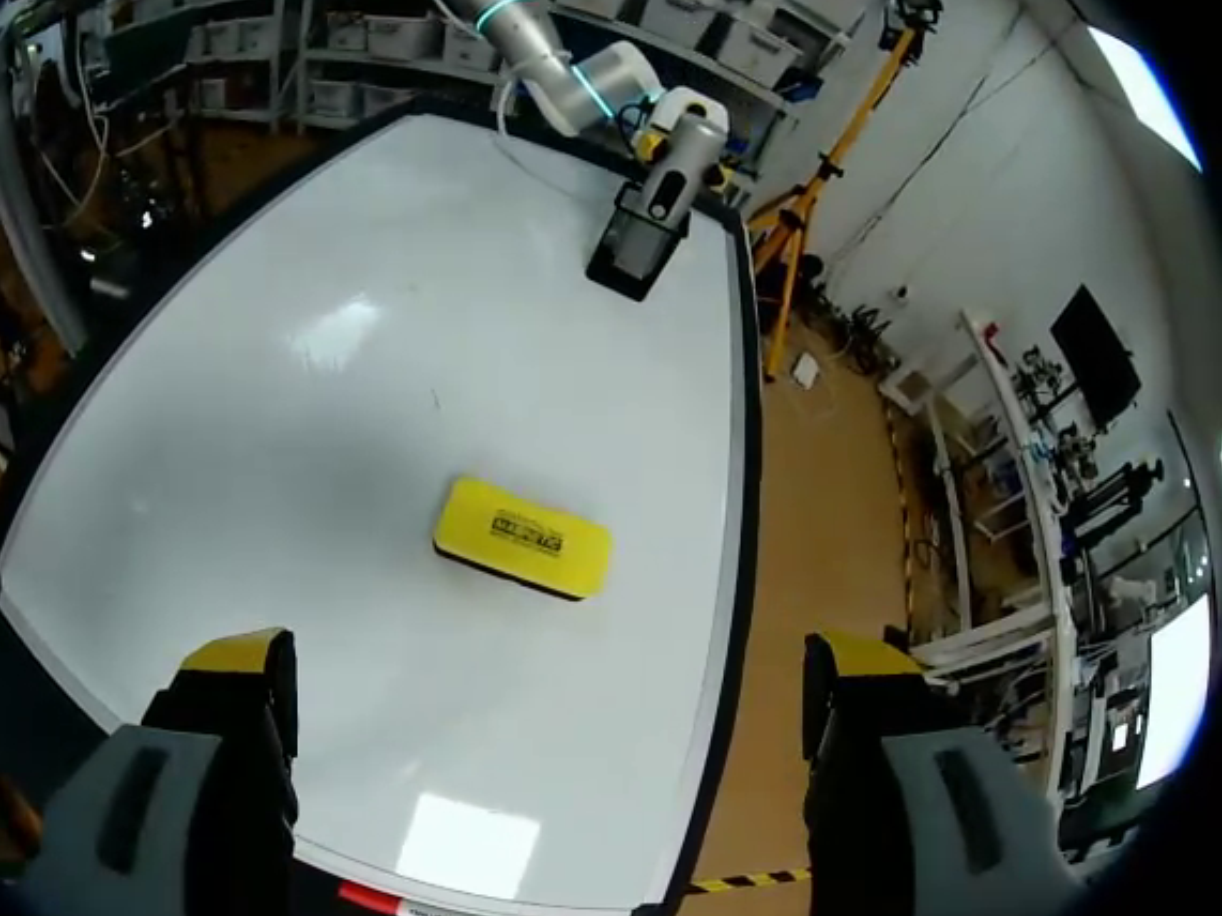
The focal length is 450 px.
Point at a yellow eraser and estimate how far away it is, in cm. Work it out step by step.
Position in the image: (551, 551)
Edges: (444, 511), (605, 571)
Size in the image = √((605 - 444)² + (571 - 511)²) = 172 px
Real size ≈ 11.0 cm
Distance from the camera = focal length · real size / size in the image = 450 · 11.0 / 172 = 28.8 cm
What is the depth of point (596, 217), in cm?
54.6
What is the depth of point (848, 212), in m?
1.831
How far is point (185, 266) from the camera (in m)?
0.329
